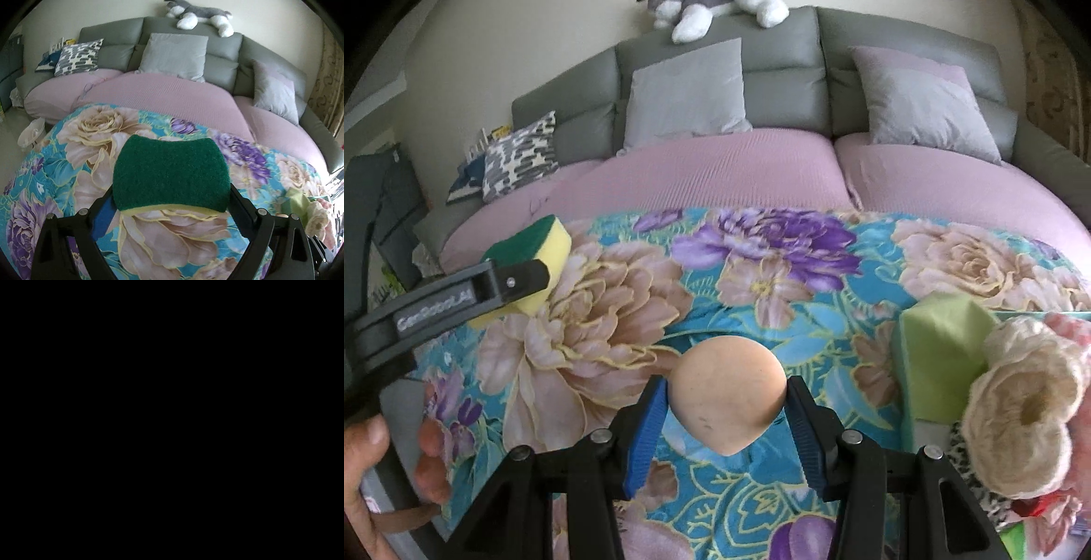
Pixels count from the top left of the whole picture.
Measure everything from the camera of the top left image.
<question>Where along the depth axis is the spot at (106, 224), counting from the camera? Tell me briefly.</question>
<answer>That's 0.073 m.</answer>
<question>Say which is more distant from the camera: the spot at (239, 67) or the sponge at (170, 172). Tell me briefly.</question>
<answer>the spot at (239, 67)</answer>
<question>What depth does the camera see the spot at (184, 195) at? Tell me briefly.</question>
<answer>It's roughly 0.089 m from the lens.</answer>
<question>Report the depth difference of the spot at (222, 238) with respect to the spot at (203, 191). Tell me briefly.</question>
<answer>Roughly 0.069 m farther from the camera.</answer>
